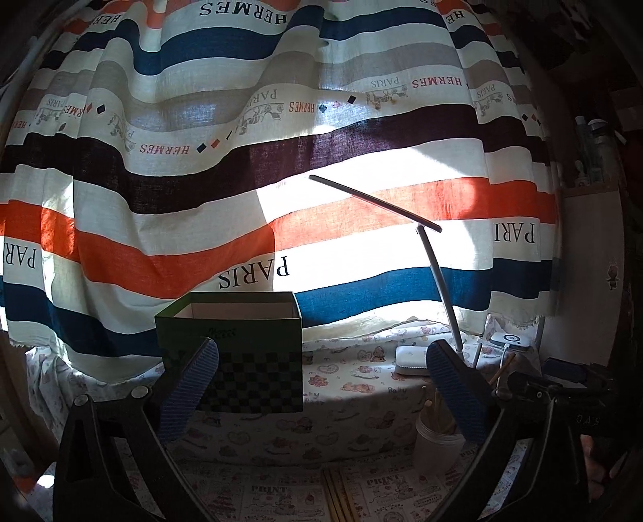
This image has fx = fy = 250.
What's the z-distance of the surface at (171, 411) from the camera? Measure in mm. 61
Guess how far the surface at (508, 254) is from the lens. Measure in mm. 358
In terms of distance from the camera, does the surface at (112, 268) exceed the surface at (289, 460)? no
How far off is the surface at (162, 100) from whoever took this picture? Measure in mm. 279
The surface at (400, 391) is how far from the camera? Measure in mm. 325
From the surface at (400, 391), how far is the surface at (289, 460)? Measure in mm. 212
